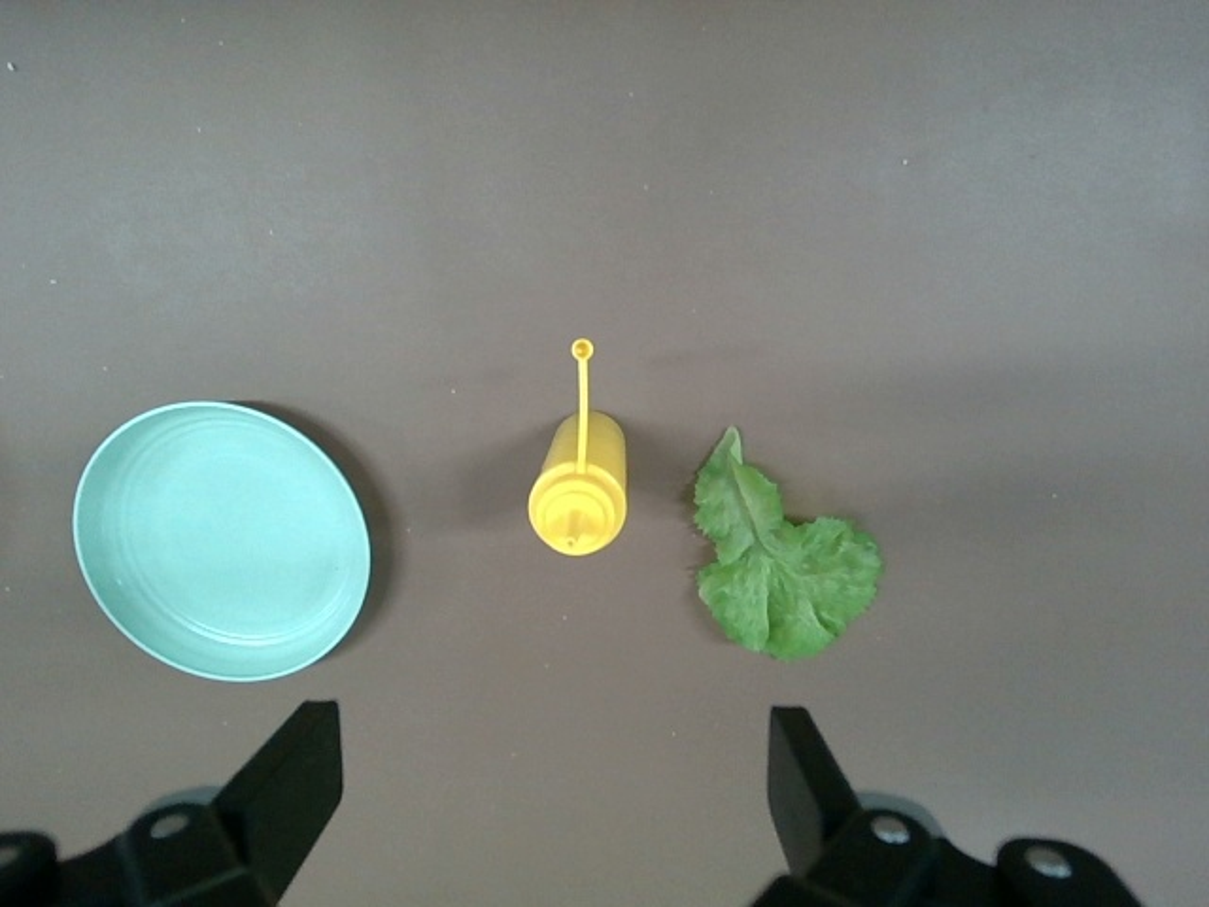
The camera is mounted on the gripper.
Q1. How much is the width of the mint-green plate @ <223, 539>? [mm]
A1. ~198 millimetres

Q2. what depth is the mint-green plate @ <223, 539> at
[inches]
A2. ~19.8 inches

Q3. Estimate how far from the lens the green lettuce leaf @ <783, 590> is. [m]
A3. ~0.500 metres

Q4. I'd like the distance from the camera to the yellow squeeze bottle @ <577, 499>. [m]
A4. ~0.340 metres

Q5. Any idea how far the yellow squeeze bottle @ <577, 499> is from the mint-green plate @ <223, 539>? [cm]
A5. ~30.2 centimetres

